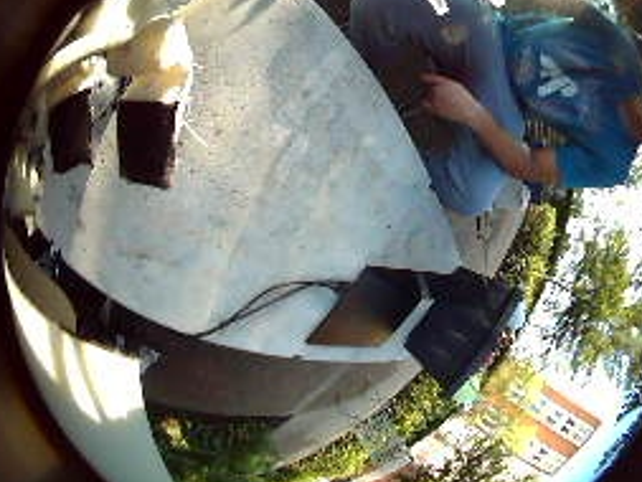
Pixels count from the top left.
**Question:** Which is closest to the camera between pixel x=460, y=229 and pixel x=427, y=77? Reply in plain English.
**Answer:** The closer one is pixel x=427, y=77.

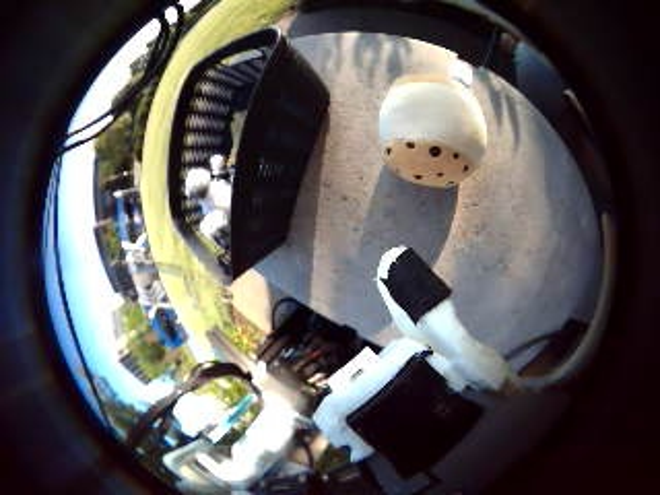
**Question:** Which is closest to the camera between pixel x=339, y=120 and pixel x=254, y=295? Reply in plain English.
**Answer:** The closer one is pixel x=339, y=120.

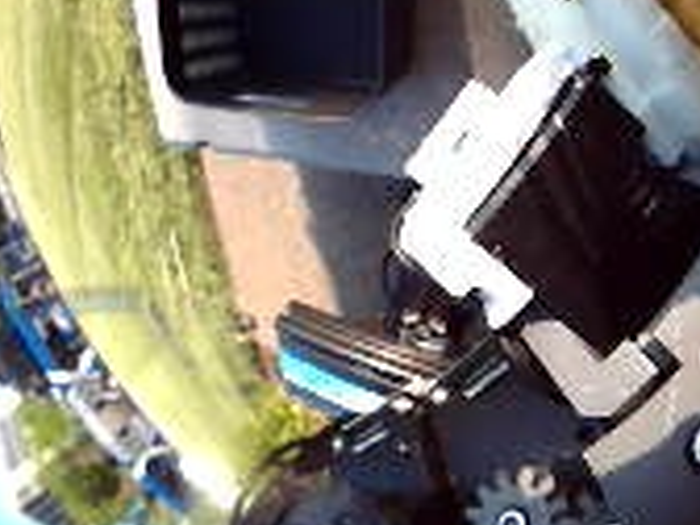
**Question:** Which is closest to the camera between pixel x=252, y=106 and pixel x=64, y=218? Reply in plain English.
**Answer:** The closer one is pixel x=252, y=106.

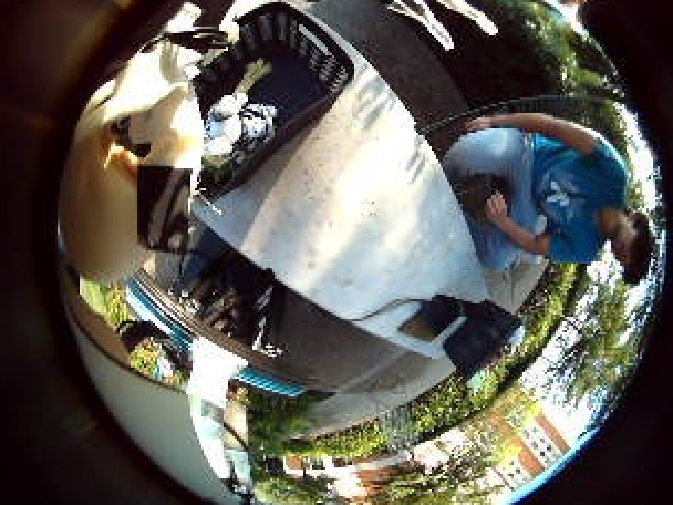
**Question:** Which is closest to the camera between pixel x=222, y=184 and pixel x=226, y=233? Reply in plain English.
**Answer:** The closer one is pixel x=222, y=184.

